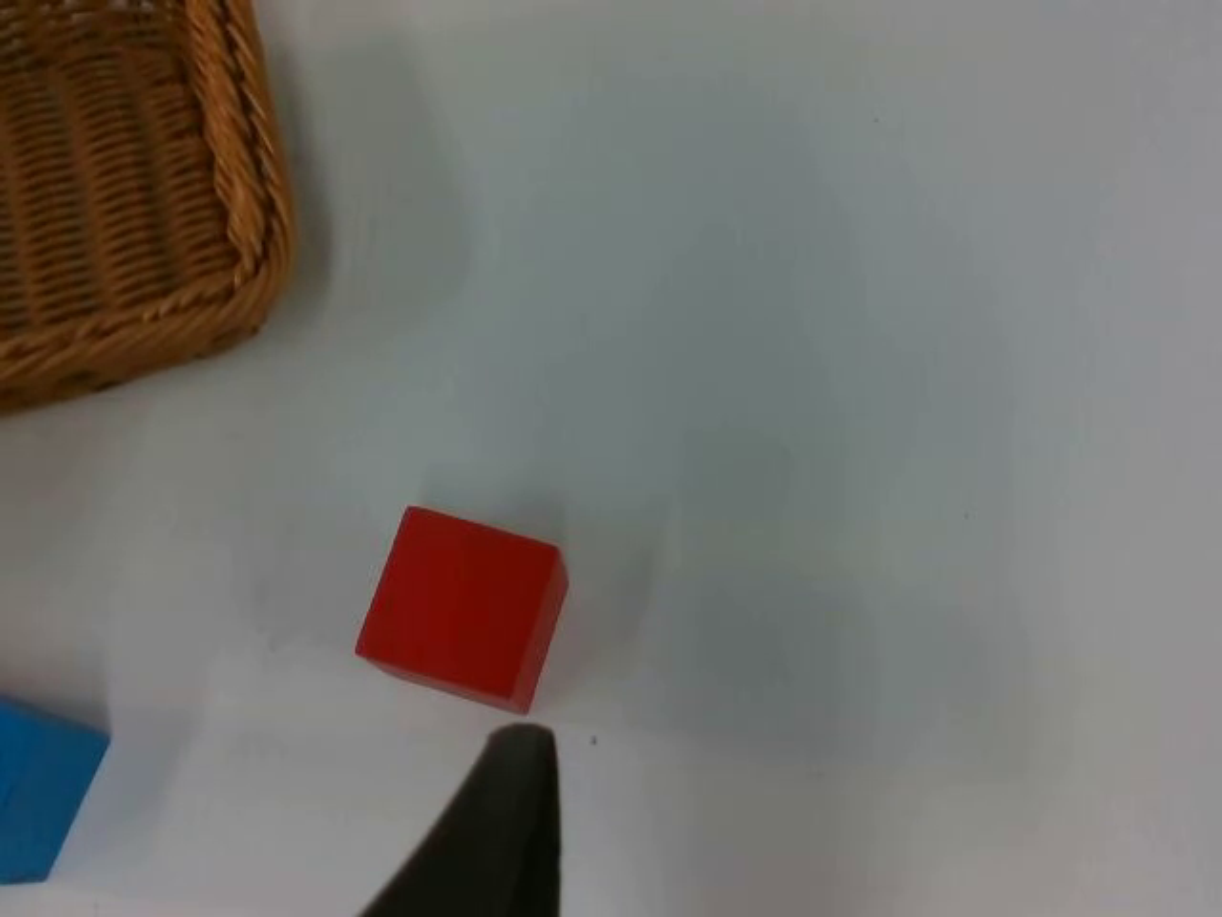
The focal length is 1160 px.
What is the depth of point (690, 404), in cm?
41.8
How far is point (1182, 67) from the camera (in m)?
0.458
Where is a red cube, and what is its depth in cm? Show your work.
Pixel: (459, 608)
Endpoints: (438, 689), (492, 528)
Apparent span = √((492 - 438)² + (689 - 528)²) = 170 px
Actual span ≈ 5.1 cm
Depth = focal length · actual span / apparent span = 1160 · 5.1 / 170 = 34.8 cm
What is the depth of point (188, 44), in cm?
44.0
